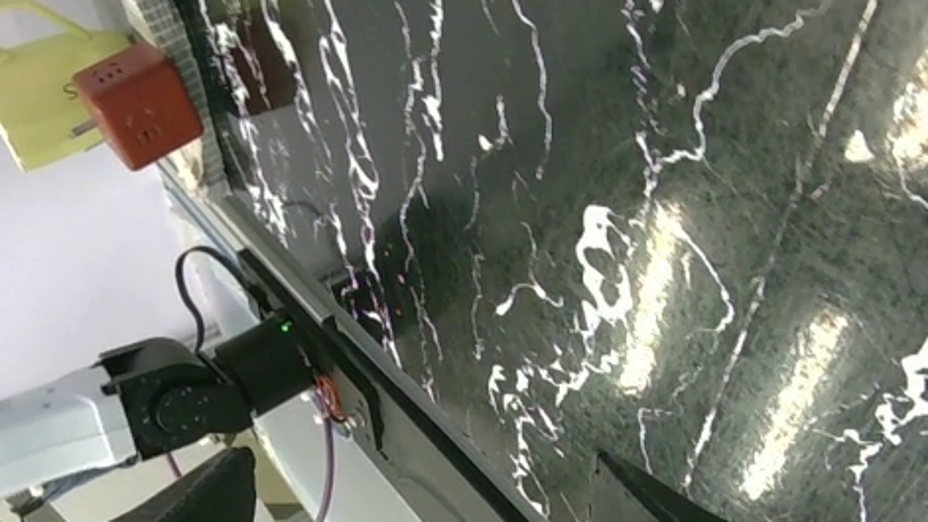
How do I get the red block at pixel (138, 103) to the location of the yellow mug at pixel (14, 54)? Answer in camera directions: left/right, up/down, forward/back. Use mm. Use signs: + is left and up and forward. (+103, +50, +43)
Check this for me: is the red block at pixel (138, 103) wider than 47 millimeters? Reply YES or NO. YES
